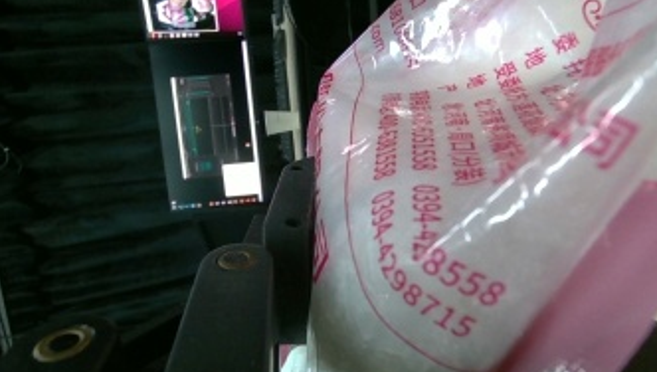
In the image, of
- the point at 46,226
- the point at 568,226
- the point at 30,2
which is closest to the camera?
the point at 568,226

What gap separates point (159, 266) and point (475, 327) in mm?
2583

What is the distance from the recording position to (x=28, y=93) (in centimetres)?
222.8

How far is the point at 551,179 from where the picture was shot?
0.197 ft

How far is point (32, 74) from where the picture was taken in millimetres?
2212

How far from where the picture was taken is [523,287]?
6.1 centimetres

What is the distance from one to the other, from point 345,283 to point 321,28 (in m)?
1.207

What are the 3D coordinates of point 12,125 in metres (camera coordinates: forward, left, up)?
(2.253, 1.591, 0.304)

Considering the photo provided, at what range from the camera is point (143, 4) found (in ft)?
5.786

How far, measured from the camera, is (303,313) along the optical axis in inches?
3.29

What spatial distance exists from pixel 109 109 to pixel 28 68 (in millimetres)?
416

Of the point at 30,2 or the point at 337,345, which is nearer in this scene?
the point at 337,345

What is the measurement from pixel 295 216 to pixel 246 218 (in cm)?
219.0

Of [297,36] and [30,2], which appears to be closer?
[297,36]

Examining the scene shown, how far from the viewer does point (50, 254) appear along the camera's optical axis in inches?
93.70

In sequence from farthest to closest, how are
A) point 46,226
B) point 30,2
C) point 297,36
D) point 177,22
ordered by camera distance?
1. point 46,226
2. point 30,2
3. point 177,22
4. point 297,36

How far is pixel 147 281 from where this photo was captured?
244.0cm

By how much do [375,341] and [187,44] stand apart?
6.360 ft

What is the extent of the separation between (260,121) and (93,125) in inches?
38.72

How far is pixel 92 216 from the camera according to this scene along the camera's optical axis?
2.359 m

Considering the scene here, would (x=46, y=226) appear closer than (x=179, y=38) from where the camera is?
No

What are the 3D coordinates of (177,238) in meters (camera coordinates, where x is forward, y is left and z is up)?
(2.402, 0.827, -0.289)

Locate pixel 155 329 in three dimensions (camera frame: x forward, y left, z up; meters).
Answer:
(0.071, 0.028, -0.024)
